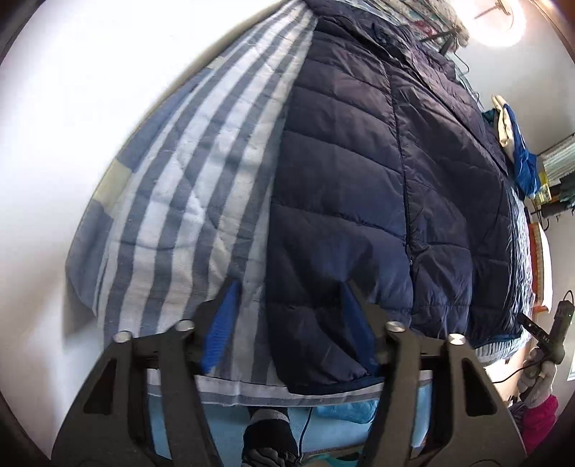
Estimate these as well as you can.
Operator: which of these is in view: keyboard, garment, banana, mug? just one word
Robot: garment
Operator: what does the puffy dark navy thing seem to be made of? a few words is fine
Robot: quilted synthetic fabric
Operator: If you measured from the camera, how much farther would the surface at (x=446, y=230) be than the surface at (x=313, y=247) (cm)? Leave out the unit.
Robot: 4.4
Operator: Can you tell how far the jacket at pixel (x=359, y=179) is from the camera (cm)? Leave out the unit.
Robot: 15.1
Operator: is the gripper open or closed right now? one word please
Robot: open
Operator: Hey, which is nearer the camera, the surface at (x=466, y=135) or the surface at (x=364, y=176)?
Robot: surface at (x=364, y=176)
